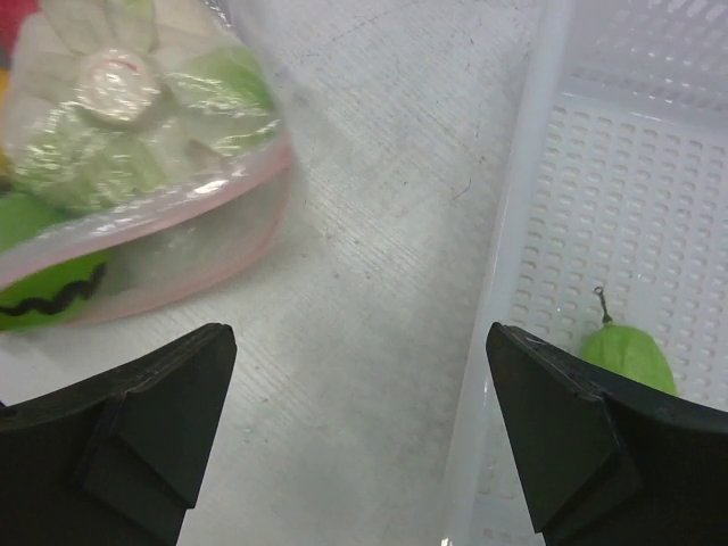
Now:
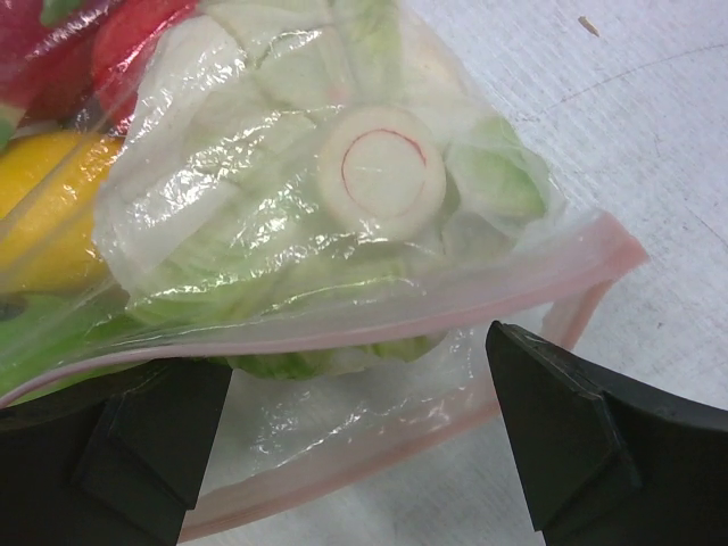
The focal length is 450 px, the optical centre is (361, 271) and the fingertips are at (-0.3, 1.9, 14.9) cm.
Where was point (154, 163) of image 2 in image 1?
[19, 93]
